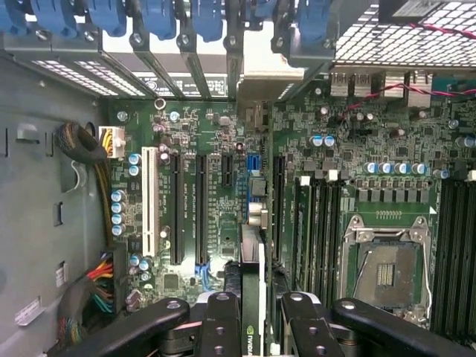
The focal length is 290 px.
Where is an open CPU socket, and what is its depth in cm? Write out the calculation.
Location: (387, 268)
Endpoints: (342, 268), (427, 270)
Size in the image = sqrt((427 - 342)^2 + (270 - 268)^2) = 85 px
Physical size: about 7.1 cm
Depth = focal length * physical size / size in the image = 290 * 7.1 / 85 = 24.2 cm
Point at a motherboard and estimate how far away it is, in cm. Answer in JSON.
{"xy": [223, 134], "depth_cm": 23.5}
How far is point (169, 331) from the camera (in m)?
0.090
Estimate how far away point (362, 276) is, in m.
0.247
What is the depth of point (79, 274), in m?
0.205
